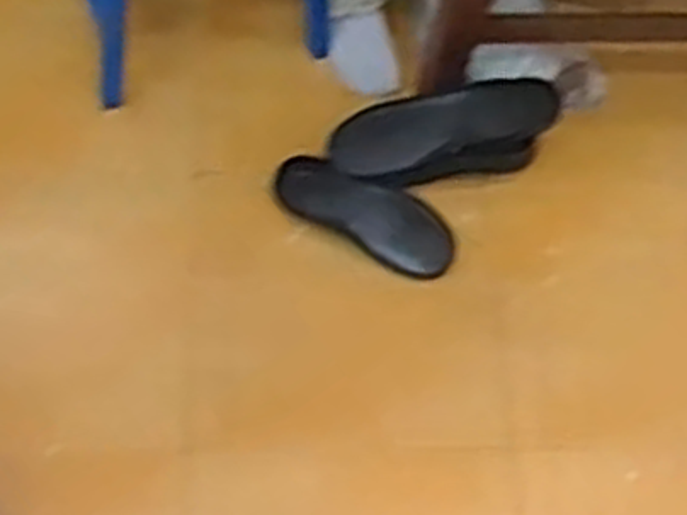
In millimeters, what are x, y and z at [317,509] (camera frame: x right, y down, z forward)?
(-30, 289, 1420)

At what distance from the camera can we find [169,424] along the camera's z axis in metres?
1.448

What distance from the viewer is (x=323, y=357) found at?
149.7cm

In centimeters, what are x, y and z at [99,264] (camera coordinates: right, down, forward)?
(-30.4, 0.8, 153.6)

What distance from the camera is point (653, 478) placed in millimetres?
1462

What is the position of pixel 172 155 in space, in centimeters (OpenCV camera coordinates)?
(-22.5, -13.5, 161.3)

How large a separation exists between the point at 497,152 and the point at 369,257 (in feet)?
0.748

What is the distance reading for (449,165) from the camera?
161.6 centimetres

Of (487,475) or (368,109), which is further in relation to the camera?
(368,109)

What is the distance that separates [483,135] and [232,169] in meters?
0.337

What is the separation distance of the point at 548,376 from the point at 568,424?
0.065 meters

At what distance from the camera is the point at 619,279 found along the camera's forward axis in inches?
62.59

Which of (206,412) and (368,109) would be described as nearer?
(206,412)

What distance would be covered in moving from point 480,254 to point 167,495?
0.505 m

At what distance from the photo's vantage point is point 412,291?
156.4 cm

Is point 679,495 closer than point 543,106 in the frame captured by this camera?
Yes

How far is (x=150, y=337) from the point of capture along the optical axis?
150.3cm

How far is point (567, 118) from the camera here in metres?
1.672

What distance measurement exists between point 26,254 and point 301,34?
1.595 feet

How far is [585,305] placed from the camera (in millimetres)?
1573

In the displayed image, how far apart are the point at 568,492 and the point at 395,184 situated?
444 mm
